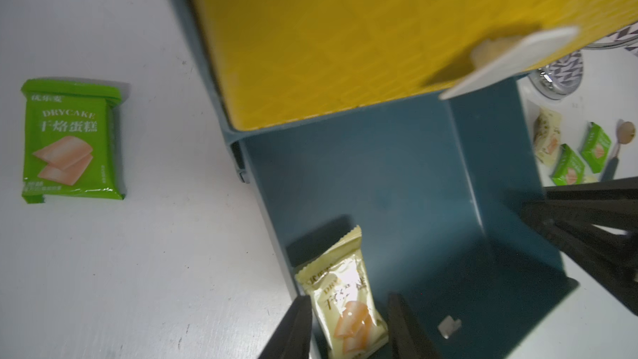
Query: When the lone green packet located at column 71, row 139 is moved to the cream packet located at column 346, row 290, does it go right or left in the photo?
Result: right
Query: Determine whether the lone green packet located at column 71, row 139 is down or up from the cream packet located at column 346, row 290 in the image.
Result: up
